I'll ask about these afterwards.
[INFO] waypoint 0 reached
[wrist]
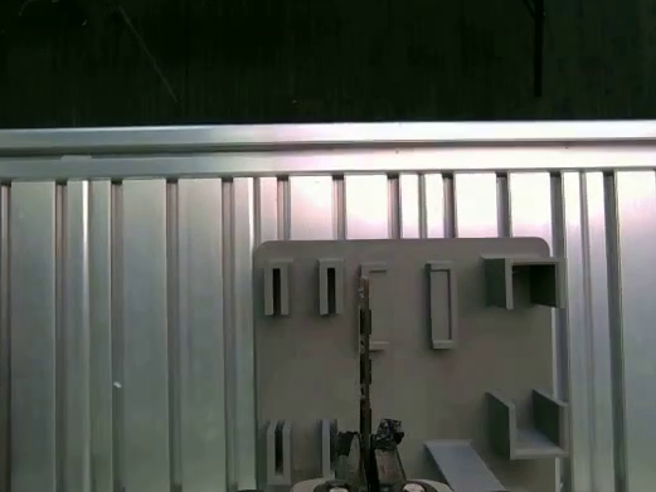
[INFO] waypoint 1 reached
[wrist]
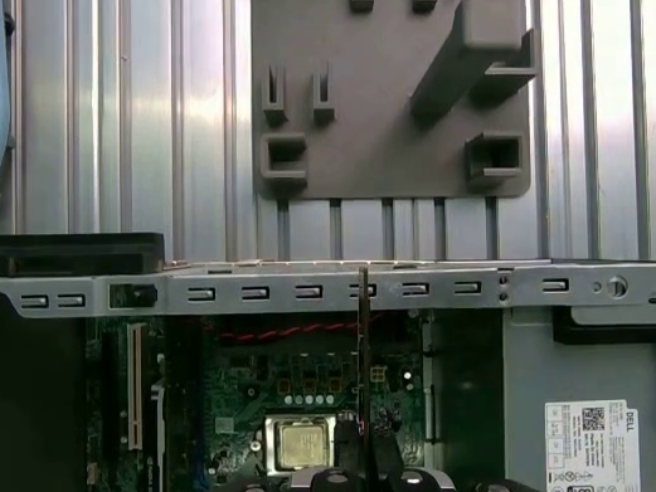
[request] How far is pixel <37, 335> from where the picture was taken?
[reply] 29.4 cm from the camera.
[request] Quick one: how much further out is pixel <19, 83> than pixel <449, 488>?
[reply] Something like 26.3 cm.
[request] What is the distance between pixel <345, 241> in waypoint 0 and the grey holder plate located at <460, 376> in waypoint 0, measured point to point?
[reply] I'd say 12.3 cm.
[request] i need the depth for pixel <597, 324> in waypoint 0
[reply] It's 35.6 cm away.
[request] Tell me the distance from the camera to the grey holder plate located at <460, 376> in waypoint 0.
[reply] Estimated at 34.7 cm.
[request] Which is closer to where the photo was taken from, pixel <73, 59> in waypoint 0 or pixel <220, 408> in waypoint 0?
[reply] Pixel <220, 408> in waypoint 0 is nearer the lens.
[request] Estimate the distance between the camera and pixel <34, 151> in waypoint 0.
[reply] About 35.2 cm.
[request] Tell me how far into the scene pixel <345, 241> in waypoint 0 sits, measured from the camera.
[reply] About 34.8 cm.
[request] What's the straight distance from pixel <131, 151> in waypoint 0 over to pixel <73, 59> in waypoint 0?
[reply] Roughly 95.4 cm in a straight line.
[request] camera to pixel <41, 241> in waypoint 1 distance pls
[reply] Pixel <41, 241> in waypoint 1 sits about 23.6 cm away.
